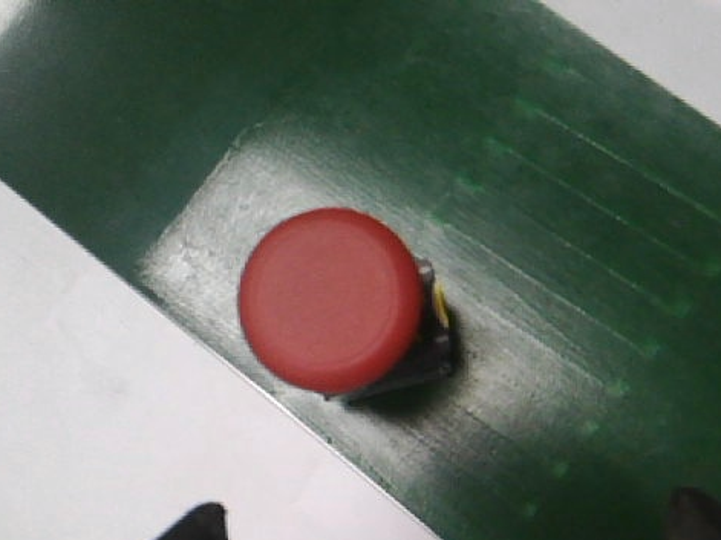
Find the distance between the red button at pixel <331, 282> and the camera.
5.6 in

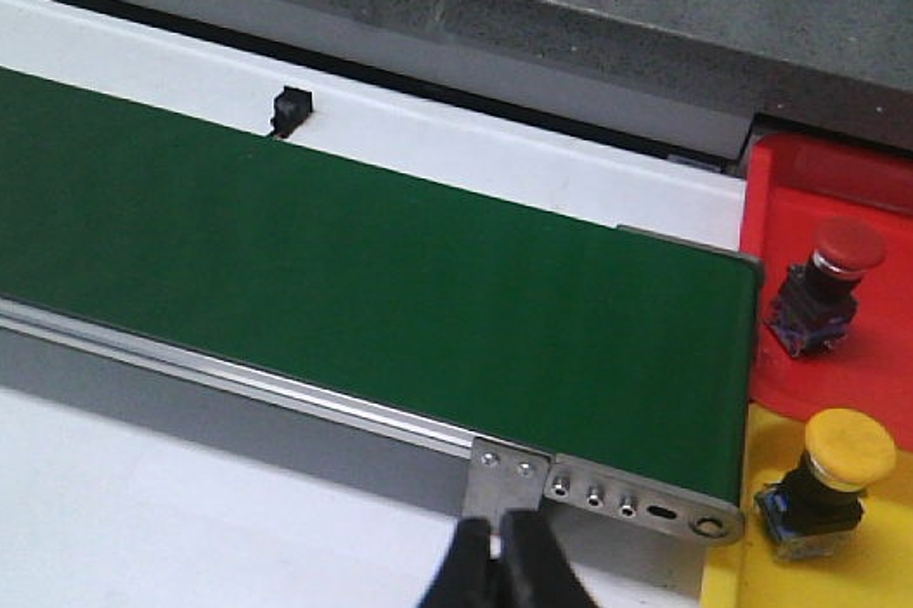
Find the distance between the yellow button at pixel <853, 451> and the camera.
13.8 in

